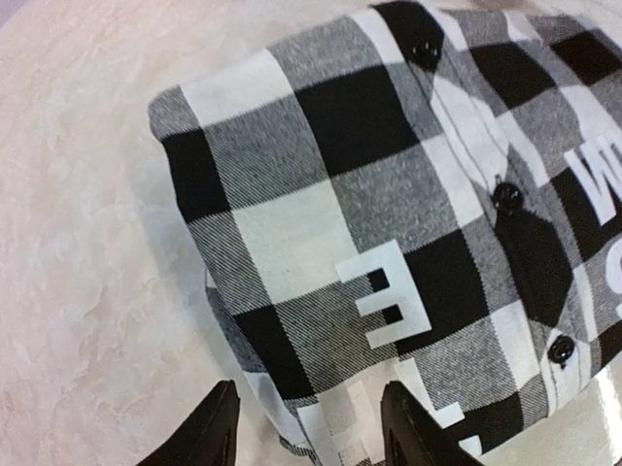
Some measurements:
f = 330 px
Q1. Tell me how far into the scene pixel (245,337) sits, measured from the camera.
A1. 0.114 m

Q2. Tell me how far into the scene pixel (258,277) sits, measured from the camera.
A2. 0.113 m

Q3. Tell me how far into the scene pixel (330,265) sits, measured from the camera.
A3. 0.117 m

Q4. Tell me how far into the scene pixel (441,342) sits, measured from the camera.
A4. 0.112 m

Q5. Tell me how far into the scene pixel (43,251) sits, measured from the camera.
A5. 0.177 m

